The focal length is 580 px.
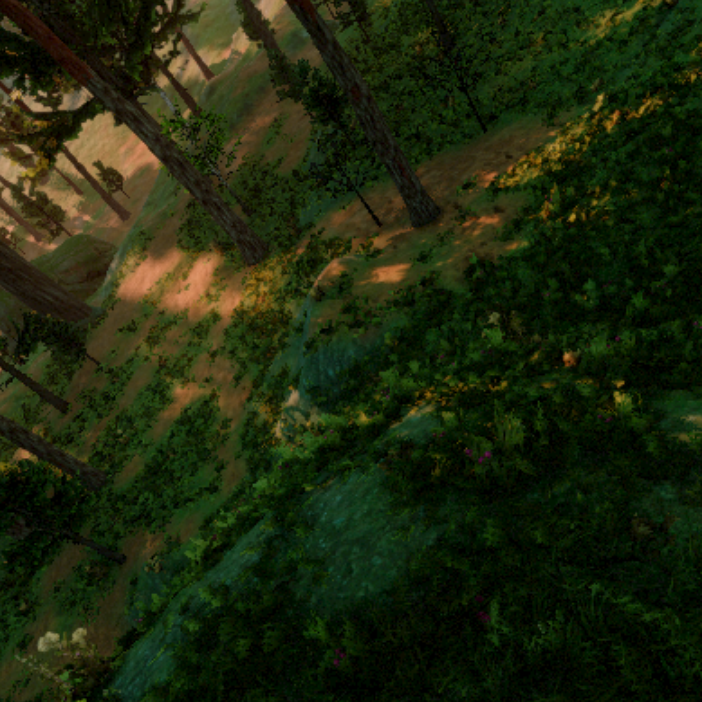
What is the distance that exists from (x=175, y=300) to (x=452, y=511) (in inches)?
1098

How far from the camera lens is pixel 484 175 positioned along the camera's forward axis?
56.4ft

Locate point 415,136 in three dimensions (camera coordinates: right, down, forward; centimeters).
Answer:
(253, -775, 2213)

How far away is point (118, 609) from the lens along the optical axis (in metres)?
17.5

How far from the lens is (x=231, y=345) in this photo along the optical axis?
2392 cm

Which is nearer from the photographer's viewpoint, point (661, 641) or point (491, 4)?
point (661, 641)

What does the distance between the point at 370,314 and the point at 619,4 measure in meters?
11.5

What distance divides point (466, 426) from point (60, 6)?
3483 cm

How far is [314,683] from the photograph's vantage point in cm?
349

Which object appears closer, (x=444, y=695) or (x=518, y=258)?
(x=444, y=695)

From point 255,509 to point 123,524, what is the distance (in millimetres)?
14812

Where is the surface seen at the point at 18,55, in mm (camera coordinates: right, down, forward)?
(-13817, -12261, 27767)

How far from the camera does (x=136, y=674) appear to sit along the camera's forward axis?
5.05 m

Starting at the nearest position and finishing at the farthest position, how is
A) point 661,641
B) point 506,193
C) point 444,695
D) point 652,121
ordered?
point 661,641, point 444,695, point 652,121, point 506,193

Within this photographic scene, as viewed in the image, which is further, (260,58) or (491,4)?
(260,58)

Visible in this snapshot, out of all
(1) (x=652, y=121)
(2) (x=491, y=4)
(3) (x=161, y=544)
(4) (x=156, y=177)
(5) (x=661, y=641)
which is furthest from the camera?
(4) (x=156, y=177)

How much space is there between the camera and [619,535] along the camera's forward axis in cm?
337

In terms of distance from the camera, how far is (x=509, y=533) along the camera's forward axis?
3793 millimetres

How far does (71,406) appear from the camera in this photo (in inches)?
1131

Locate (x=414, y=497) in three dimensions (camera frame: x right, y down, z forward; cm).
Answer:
(55, 126, 478)

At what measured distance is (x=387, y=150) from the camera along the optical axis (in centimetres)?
1622

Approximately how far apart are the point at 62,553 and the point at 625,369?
839 inches

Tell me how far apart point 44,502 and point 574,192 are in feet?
56.4
